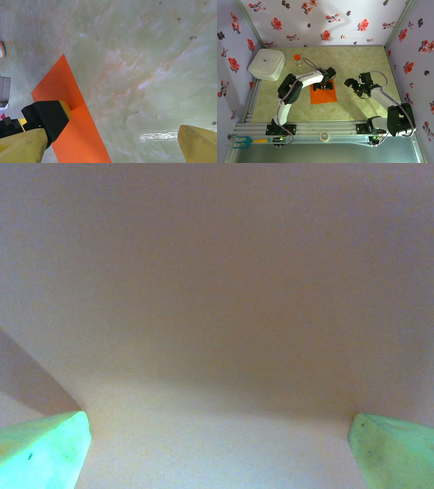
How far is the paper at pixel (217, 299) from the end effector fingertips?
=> 41 mm
